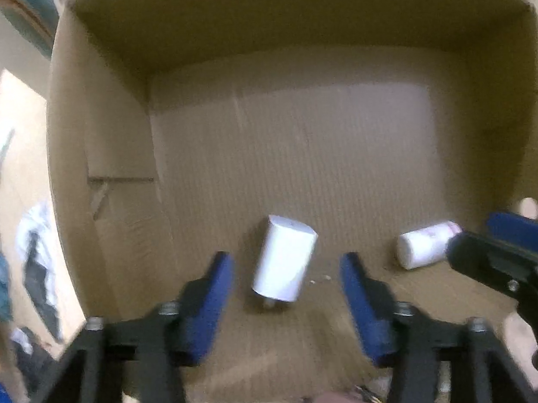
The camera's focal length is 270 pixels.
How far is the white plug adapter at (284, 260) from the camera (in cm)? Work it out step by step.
Real size ≈ 2.7 cm
Endpoints: (260, 255), (307, 265)
Size in the image = √((307 - 260)² + (265 - 255)²) = 48 px
Depth = focal length · real size / size in the image = 270 · 2.7 / 48 = 15.2 cm
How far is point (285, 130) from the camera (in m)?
0.179
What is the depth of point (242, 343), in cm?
12.2
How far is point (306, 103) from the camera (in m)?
0.179
